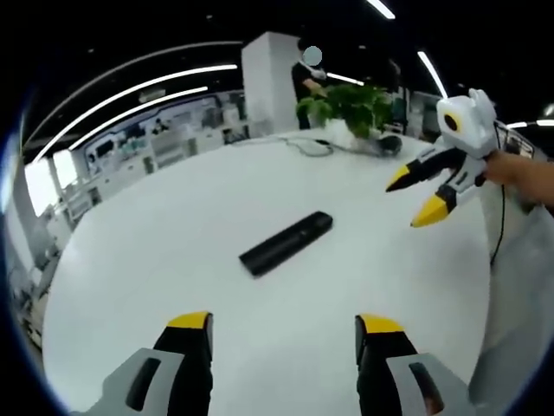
which nearer the remote at (x=287, y=243) or the table at (x=156, y=233):
The remote.
depth of pixel (x=155, y=94):
99 inches.
depth at pixel (x=415, y=334):
5 inches.
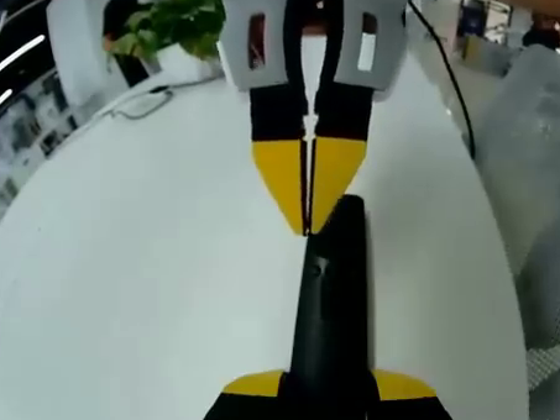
which nearer the white table at (x=132, y=293) or the black remote control at (x=333, y=305):
The black remote control.
depth of pixel (x=469, y=350):
4 inches.
depth at pixel (x=474, y=37):
98 inches.
